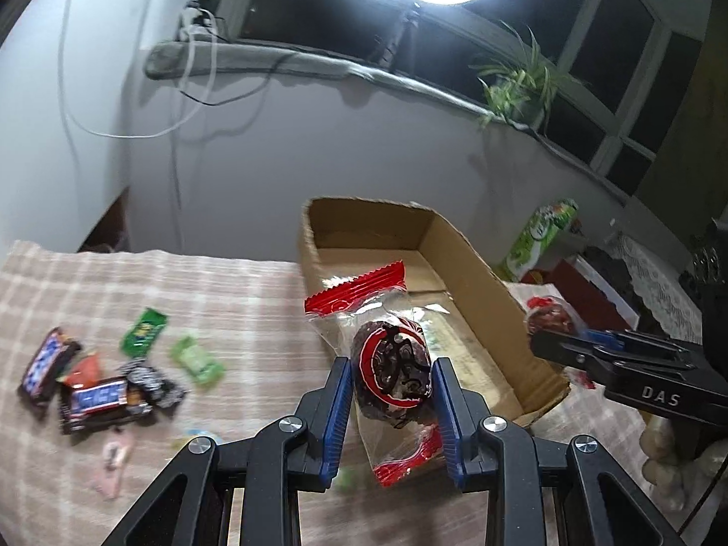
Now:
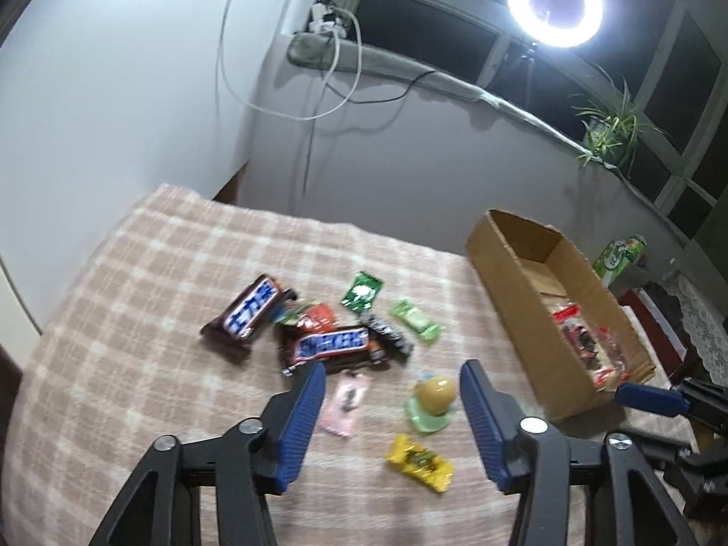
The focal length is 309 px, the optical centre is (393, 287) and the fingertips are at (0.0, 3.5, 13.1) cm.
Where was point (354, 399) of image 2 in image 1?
[116, 458]
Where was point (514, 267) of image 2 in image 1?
[314, 270]
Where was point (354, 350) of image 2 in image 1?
[111, 406]
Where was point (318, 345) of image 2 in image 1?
[82, 401]
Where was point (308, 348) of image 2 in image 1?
[78, 404]
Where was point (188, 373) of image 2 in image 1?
[13, 430]
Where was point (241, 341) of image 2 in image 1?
[36, 399]
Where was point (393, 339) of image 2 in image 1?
[150, 390]
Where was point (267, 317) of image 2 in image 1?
[54, 373]
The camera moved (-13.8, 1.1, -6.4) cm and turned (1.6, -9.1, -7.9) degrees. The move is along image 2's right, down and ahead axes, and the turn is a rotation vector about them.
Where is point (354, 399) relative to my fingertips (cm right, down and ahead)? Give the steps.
In image 1: (116, 458)
Lens distortion: too large to triangulate
Depth by eye ≈ 19.7 cm
Right of the camera ≈ -2.6 cm
Down from the camera ≈ 7.5 cm
From the fingertips = (right, down, depth) - fingertips = (-2.6, 7.5, 19.7) - (0.0, 3.5, 13.1) = (-2.6, 4.0, 6.6) cm
If I closed now, would that point be between the fingertips? no
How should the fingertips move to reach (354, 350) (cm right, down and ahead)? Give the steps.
In image 1: (111, 406)
Lens distortion: too large to triangulate
Depth by eye ≈ 20.9 cm
Right of the camera ≈ -2.7 cm
Down from the camera ≈ 4.4 cm
From the fingertips = (right, down, depth) - fingertips = (-2.7, 4.4, 20.9) - (0.0, 3.5, 13.1) = (-2.7, 0.9, 7.8) cm
If I closed now, would that point be between the fingertips? no
